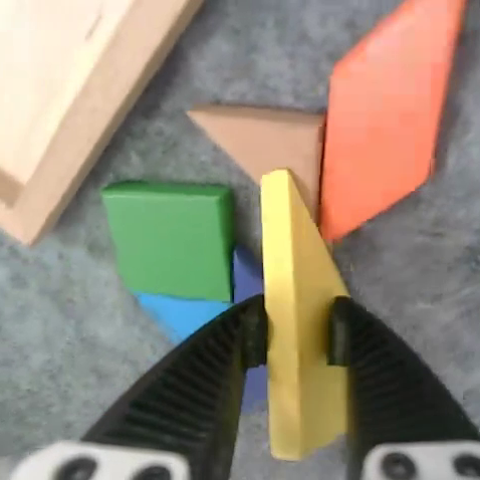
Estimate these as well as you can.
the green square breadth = 3.8 cm
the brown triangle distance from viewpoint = 12.1 cm
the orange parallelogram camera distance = 11.3 cm
